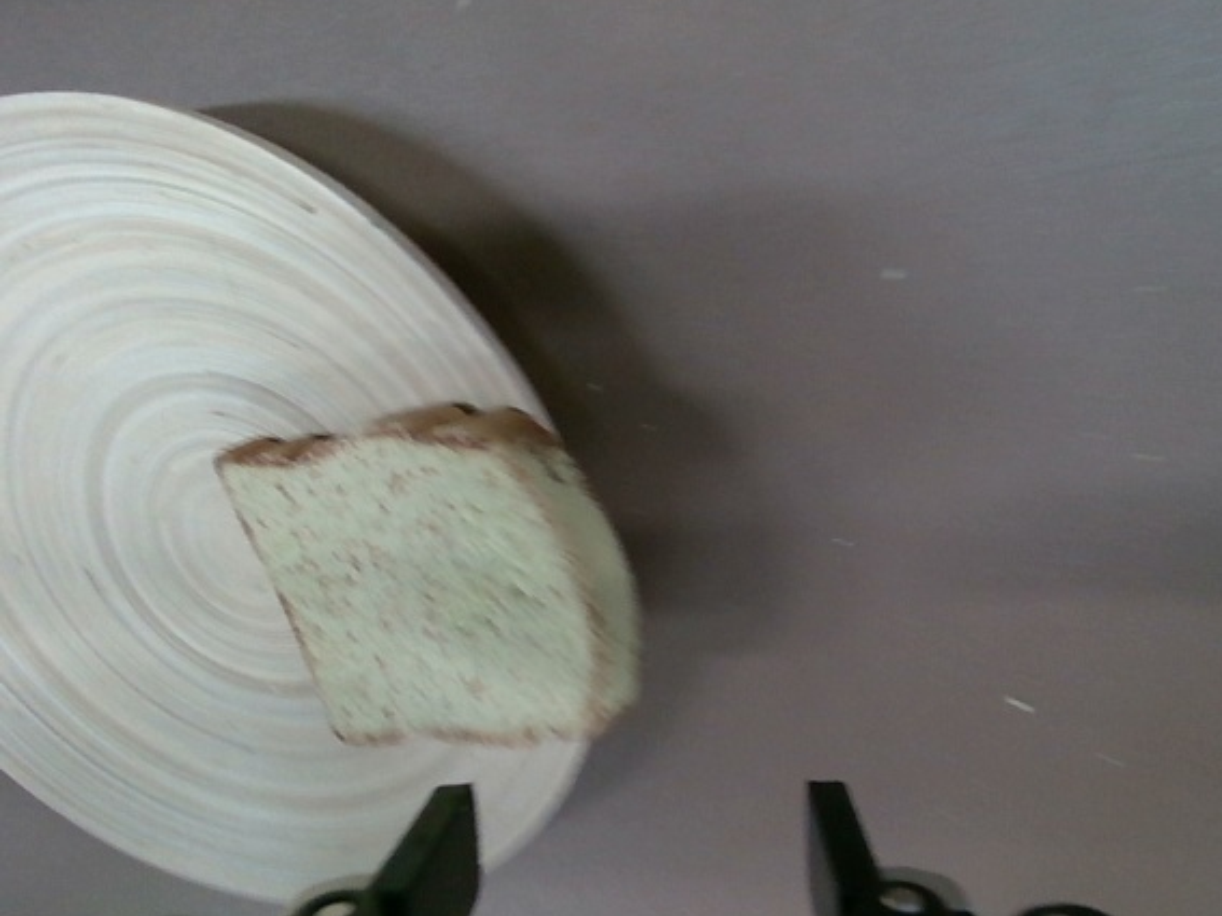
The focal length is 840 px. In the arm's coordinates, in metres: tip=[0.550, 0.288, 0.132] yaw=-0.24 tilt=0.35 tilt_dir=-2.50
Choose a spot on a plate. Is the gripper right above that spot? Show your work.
Plate: pixel (203, 296)
Going straight down, the gripper lands at: (748, 542)
Error right in the picture ≈ -0.170 m
Error up in the picture ≈ 0.084 m
Picture right, in the arm's axes = (cos(yaw), sin(yaw)) = (cos(-0.24), sin(-0.24)) = (0.971, -0.238)
Picture up, in the arm's axes = (-sin(yaw), cos(yaw)) = (0.238, 0.971)
Move = error right · picture right + error up · picture up = -0.170 · (0.971, -0.238) + 0.084 · (0.238, 0.971) = (-0.145, 0.122) m
Target = tip + move = (0.550, 0.288) + (-0.145, 0.122) = (0.405, 0.410) m
Length of the move = √((-0.145)² + 0.122²) = 0.189 m
Lined up (within 0.02 m)? 0.189 ≥ 0.02, so no
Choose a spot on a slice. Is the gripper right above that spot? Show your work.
Slice: pixel (438, 548)
Going straight down, the gripper lands at: (748, 542)
Error right in the picture ≈ -0.086 m
Error up in the picture ≈ 0.014 m
Picture right, in the arm's axes = (cos(yaw), sin(yaw)) = (cos(-0.24), sin(-0.24)) = (0.971, -0.238)
Picture up, in the arm's axes = (-sin(yaw), cos(yaw)) = (0.238, 0.971)
Move = error right · picture right + error up · picture up = -0.086 · (0.971, -0.238) + 0.014 · (0.238, 0.971) = (-0.080, 0.034) m
Target = tip + move = (0.550, 0.288) + (-0.080, 0.034) = (0.470, 0.322) m
Length of the move = √((-0.080)² + 0.034²) = 0.087 m
Lined up (within 0.02 m)? 0.087 ≥ 0.02, so no
